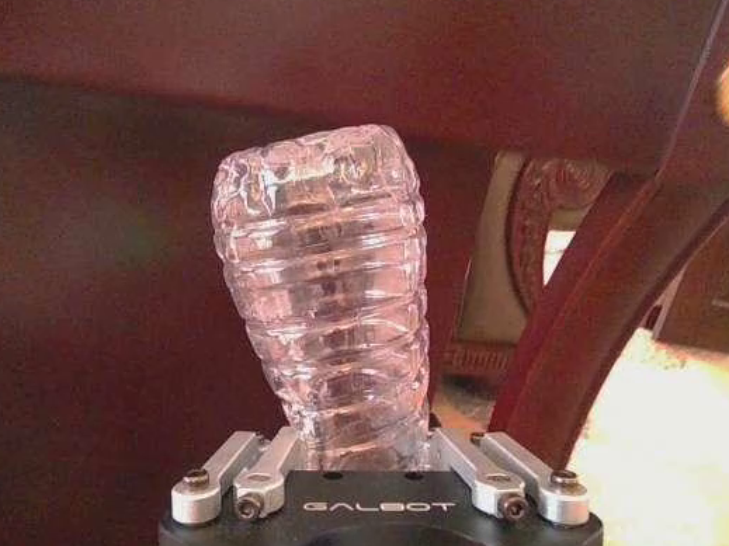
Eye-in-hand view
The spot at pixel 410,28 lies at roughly 27.1 cm from the camera.
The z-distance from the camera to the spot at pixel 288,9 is 26.0 cm.
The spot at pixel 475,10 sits 27.0 cm from the camera.
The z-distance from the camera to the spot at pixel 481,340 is 122.1 cm.
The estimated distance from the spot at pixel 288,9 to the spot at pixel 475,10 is 8.9 cm.
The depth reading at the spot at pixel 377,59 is 27.5 cm.
